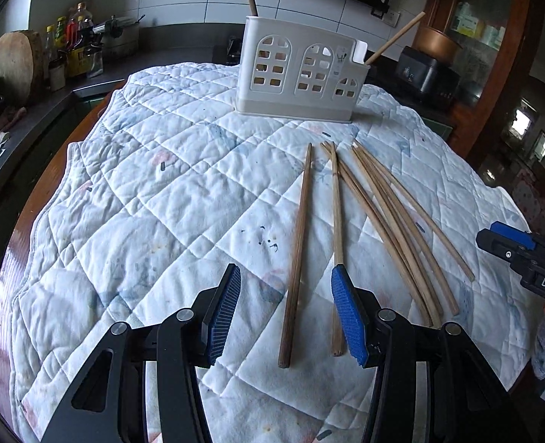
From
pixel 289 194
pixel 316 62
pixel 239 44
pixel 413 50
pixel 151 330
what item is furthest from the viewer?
pixel 413 50

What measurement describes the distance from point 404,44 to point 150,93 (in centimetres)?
140.6

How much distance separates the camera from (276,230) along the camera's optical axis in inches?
7.13

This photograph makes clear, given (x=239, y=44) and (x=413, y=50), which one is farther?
(x=413, y=50)

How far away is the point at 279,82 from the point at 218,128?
4.14 inches

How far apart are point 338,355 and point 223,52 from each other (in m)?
0.96

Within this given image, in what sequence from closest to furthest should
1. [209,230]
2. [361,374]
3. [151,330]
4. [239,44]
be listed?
[151,330], [361,374], [209,230], [239,44]

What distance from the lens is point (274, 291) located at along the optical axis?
15.0 cm

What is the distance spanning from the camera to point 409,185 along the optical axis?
0.26 metres

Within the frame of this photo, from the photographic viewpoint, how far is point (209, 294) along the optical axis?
9.3cm

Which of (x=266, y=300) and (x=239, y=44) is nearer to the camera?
(x=266, y=300)

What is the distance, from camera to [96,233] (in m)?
0.15

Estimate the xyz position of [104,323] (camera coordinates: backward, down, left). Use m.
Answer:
(-0.111, 0.067, 0.109)

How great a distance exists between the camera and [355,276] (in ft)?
0.54

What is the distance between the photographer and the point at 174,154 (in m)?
0.23

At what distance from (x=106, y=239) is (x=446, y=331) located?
21.3cm

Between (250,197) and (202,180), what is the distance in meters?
0.05

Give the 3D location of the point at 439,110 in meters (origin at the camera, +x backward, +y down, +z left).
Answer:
(-0.811, -0.522, -0.791)

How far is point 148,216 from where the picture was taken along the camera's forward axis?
171 mm

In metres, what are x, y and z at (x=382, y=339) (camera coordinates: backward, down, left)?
(-0.067, 0.041, -0.037)

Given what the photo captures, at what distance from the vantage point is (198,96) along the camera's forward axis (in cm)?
33.5

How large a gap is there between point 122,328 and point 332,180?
0.713 feet

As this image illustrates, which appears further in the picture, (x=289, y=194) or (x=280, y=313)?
(x=289, y=194)
